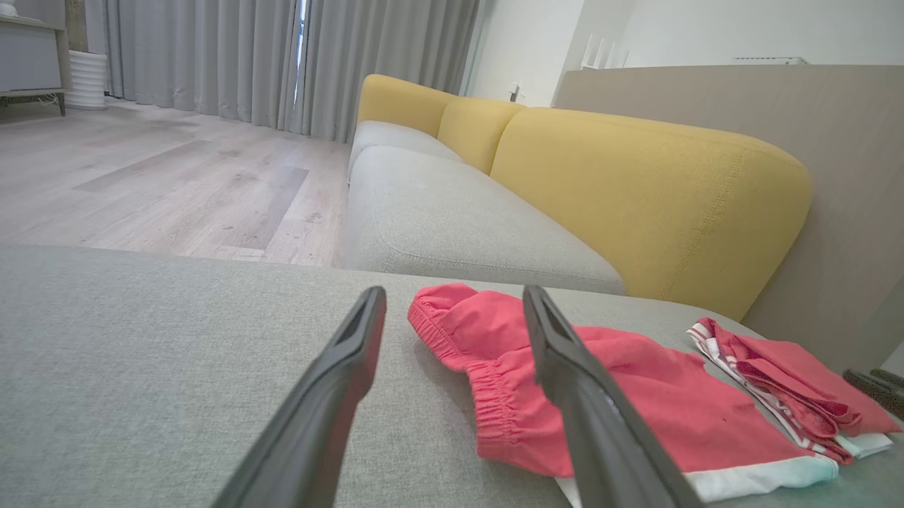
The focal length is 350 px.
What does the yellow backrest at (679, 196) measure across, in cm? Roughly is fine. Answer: Approx. 41 centimetres
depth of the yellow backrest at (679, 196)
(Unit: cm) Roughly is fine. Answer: Approx. 70 centimetres
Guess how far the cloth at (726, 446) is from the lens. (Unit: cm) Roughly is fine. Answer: Approx. 24 centimetres
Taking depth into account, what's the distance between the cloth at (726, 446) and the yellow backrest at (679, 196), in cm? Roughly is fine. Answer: Approx. 60 centimetres
